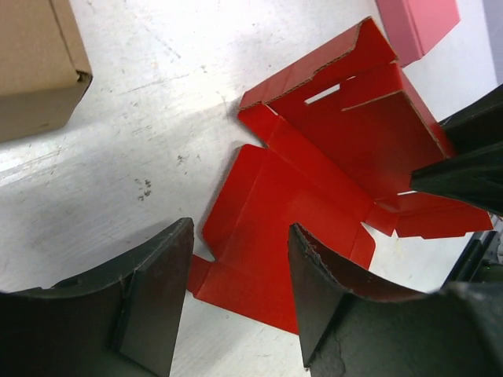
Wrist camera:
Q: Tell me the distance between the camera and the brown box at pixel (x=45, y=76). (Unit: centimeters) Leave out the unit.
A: 8.4
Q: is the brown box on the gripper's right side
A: no
